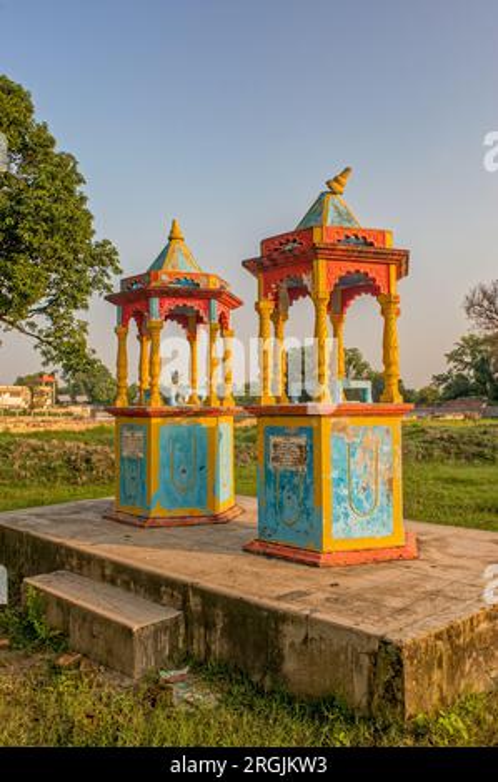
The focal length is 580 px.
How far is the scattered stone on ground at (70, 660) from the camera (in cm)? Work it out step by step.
Endpoints: (54, 661), (81, 660)
Physical size ≈ 23.2 cm
Size in the image = √((81 - 54)² + (661 - 660)²) = 27 px
Depth = focal length · physical size / size in the image = 580 · 23.2 / 27 = 498.4 cm
